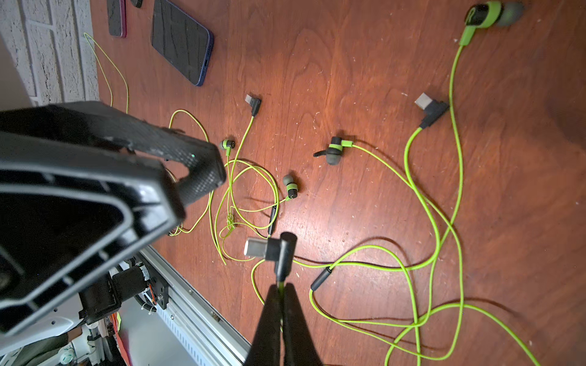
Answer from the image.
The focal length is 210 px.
What distance is the spot at pixel (266, 123) from the camera at in metres? Digits only.
0.236
Which object has the greater depth, the spot at pixel (410, 17) or the spot at pixel (278, 17)?
spot at pixel (278, 17)
Checking: how far is the spot at pixel (463, 330) from my camera right now in metres? Digits only.
0.157
0.1 metres: is the spot at pixel (481, 80) farther than that from the camera? Return a boolean.
true
I'm trying to tell which is farther from the camera, the spot at pixel (251, 311) or the spot at pixel (388, 95).
spot at pixel (251, 311)
I need the actual distance from the spot at pixel (388, 95) to the spot at pixel (410, 17), not the on-screen one. (in metres) Digits only.
0.049
